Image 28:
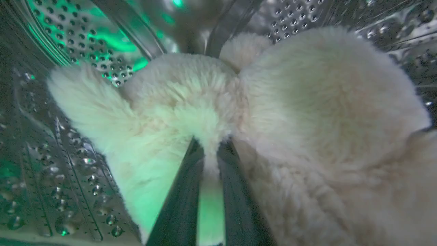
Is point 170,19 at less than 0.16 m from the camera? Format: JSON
{"estimate": false}
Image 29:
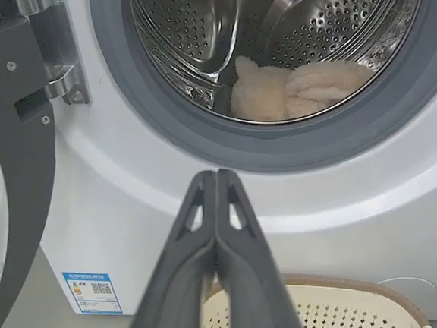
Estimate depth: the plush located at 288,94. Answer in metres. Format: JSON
{"estimate_m": 0.524}
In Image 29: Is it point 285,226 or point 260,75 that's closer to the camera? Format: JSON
{"estimate": "point 285,226"}
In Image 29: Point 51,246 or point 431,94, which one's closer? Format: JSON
{"estimate": "point 431,94"}
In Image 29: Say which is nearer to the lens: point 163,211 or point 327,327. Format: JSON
{"estimate": "point 163,211"}
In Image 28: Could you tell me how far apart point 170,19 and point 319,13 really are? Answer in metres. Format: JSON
{"estimate_m": 0.245}
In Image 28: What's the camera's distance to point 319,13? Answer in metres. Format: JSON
{"estimate_m": 0.265}
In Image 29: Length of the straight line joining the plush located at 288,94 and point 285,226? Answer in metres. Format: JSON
{"estimate_m": 0.187}
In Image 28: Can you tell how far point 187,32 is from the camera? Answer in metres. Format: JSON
{"estimate_m": 0.284}
